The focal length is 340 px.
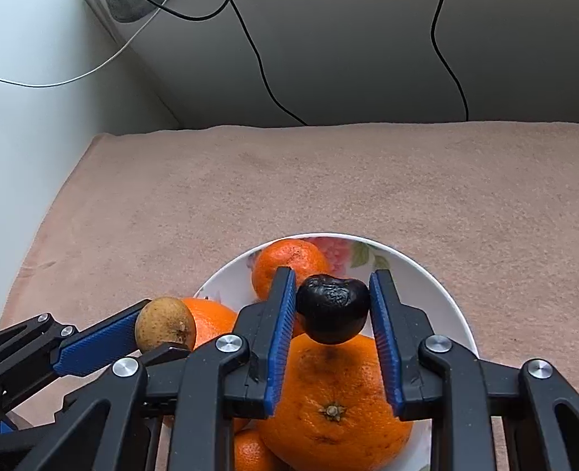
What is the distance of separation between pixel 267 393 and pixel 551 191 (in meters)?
0.208

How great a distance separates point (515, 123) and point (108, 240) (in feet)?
1.299

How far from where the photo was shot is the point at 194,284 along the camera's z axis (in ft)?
0.839

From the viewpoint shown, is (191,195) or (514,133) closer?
(514,133)

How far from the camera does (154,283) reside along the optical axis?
0.276 meters

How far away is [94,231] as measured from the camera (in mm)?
355

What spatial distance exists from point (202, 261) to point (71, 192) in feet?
1.012

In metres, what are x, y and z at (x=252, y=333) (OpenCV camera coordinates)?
(-0.010, 0.027, 0.091)

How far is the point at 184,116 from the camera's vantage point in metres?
0.592

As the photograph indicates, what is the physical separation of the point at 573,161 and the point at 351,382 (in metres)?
0.204

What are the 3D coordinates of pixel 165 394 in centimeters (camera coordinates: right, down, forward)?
(-3.0, 3.8, 7.1)

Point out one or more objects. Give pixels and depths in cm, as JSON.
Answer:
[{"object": "dark fruit", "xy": [333, 308], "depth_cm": 11.1}]

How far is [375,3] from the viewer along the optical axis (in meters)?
0.272

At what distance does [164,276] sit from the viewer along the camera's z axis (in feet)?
0.901

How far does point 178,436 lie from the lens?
53mm

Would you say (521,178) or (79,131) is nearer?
(521,178)

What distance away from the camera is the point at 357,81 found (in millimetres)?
370
